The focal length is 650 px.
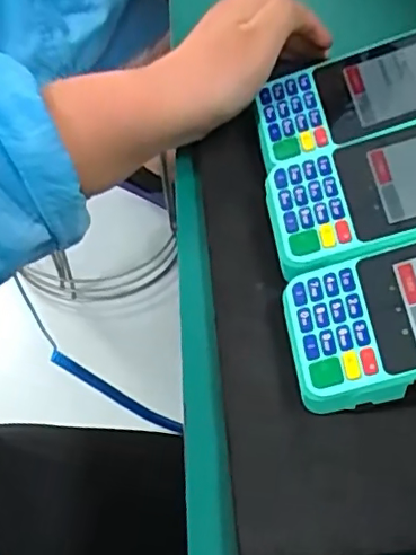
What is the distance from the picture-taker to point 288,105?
0.409 meters

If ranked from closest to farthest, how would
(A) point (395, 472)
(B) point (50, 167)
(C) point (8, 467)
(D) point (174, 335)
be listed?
(A) point (395, 472), (B) point (50, 167), (C) point (8, 467), (D) point (174, 335)

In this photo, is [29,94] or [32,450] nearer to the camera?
[29,94]

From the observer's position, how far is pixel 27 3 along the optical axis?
0.791 m

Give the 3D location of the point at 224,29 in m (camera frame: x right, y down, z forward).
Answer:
(0.012, -0.132, 0.388)

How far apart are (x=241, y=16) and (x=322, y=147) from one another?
0.273 feet

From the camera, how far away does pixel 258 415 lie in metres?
0.312

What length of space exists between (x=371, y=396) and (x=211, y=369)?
0.085 meters

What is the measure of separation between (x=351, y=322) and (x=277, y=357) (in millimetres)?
44

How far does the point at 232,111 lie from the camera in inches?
15.71

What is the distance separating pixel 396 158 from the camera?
359 millimetres

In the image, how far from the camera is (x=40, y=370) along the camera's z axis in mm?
1271

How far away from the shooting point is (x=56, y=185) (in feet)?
1.224

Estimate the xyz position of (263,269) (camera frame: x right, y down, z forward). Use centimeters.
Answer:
(3.2, -0.3, 36.4)

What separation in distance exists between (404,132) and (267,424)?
0.585 feet

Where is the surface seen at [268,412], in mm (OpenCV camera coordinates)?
(31, 68, 313)

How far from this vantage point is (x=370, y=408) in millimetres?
308

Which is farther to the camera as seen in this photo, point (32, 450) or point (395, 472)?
point (32, 450)

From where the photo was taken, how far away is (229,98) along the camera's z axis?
0.390 metres

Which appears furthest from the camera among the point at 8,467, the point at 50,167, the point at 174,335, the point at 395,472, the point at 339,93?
the point at 174,335

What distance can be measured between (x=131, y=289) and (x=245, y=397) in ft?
3.338

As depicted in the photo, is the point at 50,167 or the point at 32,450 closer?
the point at 50,167

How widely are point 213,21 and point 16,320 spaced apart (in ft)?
3.117
